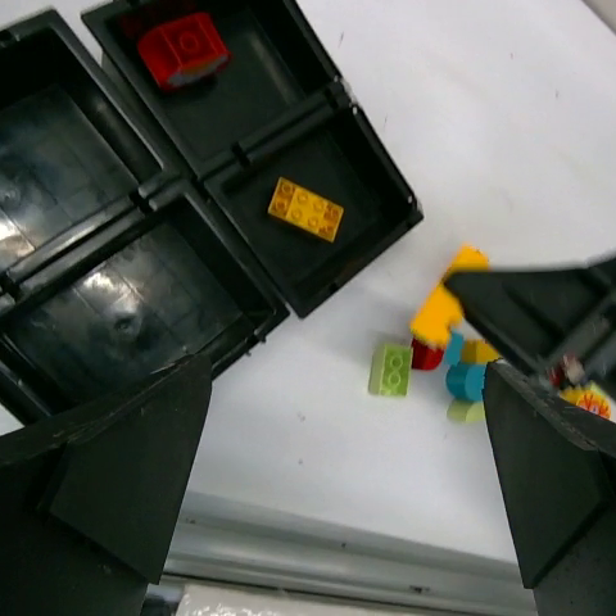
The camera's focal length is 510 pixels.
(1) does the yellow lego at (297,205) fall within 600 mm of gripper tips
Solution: Yes.
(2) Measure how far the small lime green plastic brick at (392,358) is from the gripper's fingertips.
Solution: About 326 mm.
